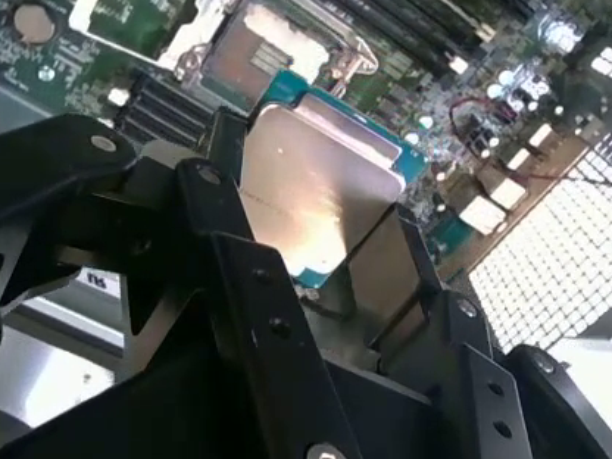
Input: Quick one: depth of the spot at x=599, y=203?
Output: 28.9 centimeters
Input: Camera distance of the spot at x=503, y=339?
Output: 30.3 centimeters
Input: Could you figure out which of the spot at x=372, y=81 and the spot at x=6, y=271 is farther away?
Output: the spot at x=372, y=81
